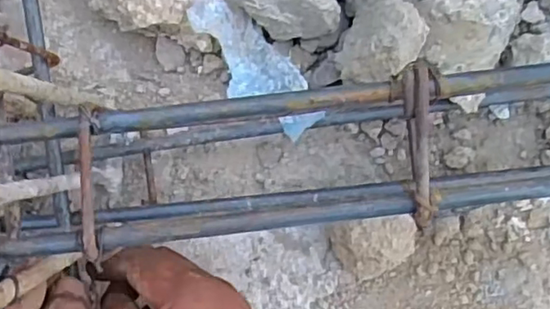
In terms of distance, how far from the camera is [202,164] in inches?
16.20

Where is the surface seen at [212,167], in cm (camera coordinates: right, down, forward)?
(-4.4, 0.9, 41.1)

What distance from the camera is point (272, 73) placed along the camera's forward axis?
0.382 meters

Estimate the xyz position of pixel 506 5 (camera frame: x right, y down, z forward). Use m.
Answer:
(0.138, -0.090, 0.360)

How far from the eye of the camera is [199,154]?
411 mm

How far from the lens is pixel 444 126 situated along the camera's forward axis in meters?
0.413

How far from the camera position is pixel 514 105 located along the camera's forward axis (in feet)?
1.349

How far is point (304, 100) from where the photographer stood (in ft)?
0.863

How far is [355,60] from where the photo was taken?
34.3 centimetres

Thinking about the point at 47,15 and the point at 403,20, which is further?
the point at 47,15

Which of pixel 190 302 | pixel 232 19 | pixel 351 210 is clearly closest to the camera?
pixel 351 210

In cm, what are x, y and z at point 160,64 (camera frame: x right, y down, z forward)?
(-8.0, -6.3, 41.2)

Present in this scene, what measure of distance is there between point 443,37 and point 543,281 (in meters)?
0.186

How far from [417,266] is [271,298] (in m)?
0.103

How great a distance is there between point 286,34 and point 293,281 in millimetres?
167

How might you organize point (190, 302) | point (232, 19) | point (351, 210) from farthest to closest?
point (232, 19) > point (190, 302) > point (351, 210)

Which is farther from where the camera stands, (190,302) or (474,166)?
(474,166)

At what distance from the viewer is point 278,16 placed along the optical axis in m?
0.363

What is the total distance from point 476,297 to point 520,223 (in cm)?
5.9

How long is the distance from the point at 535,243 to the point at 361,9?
0.200 metres

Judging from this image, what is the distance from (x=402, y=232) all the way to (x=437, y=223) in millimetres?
36

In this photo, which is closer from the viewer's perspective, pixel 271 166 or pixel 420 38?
pixel 420 38

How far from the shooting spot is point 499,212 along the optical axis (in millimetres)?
415
